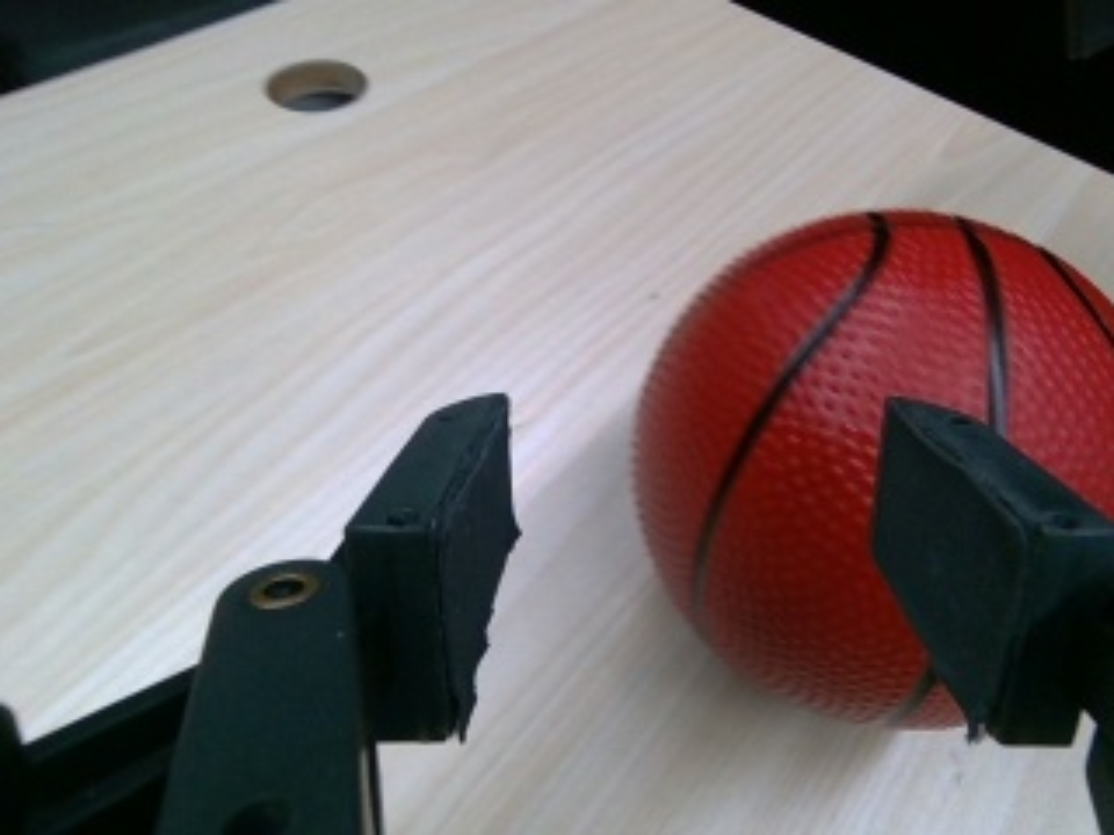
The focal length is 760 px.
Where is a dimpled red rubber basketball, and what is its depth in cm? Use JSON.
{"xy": [892, 304], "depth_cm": 15.7}
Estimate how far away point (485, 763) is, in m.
0.199
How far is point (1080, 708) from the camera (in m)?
0.074
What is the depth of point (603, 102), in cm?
39.8
